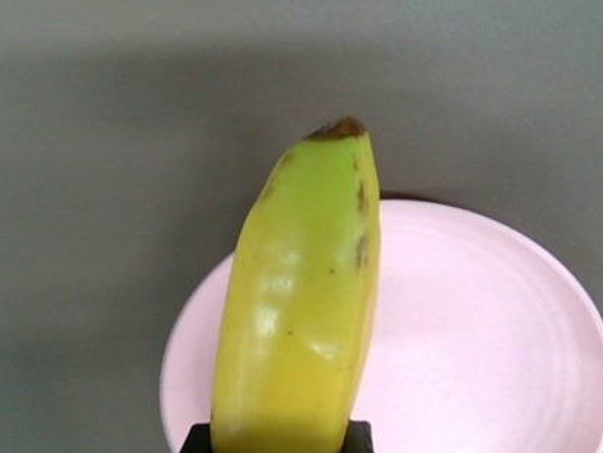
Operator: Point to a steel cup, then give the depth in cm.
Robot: not visible
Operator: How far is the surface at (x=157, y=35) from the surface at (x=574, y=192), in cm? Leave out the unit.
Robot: 18.0
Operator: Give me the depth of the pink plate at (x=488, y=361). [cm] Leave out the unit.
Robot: 25.6
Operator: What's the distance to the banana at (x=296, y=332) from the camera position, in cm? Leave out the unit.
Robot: 12.3
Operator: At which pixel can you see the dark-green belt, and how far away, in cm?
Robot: no dark-green belt in view
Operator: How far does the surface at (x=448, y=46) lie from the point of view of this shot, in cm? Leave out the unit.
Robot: 21.8
